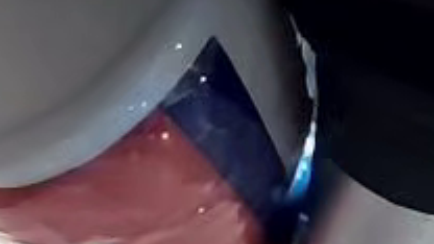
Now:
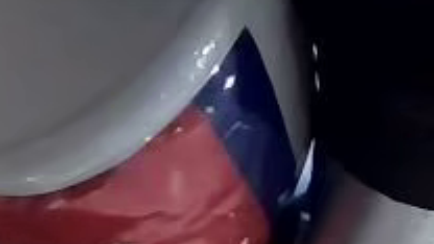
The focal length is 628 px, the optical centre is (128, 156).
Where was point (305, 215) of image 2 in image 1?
on the gripper
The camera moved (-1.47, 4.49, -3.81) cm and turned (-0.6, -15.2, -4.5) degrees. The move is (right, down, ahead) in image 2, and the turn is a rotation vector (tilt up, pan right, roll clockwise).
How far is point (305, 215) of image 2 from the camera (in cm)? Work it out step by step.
Match in image 1: it moves with the camera, so can't triangulate
Depth by eye: about 9.9 cm
